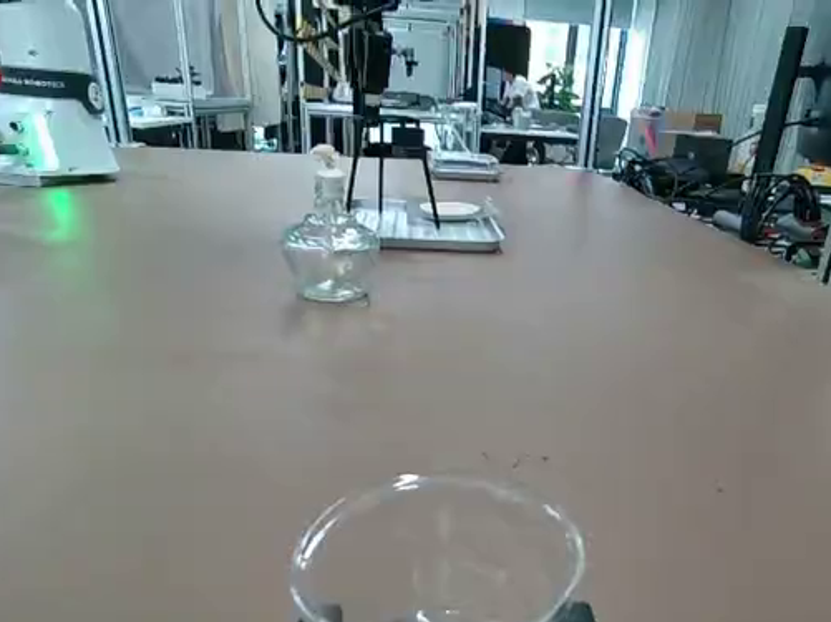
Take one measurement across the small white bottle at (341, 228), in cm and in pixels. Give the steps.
True size ≈ 5.8 cm
Endpoints: (305, 218), (378, 239)
Size in pixels = √((378 - 305)² + (239 - 218)²) = 76 px
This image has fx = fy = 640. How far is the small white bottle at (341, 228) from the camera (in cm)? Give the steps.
Distance from the camera = focal length × true size / size in pixels = 640 × 5.8 / 76 = 48.8 cm
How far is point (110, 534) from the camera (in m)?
0.237
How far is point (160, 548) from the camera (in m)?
0.232
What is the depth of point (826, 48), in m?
1.199
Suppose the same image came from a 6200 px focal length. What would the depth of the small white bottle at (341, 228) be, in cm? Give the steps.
Distance from the camera = focal length × true size / size in pixels = 6200 × 5.8 / 76 = 473.2 cm
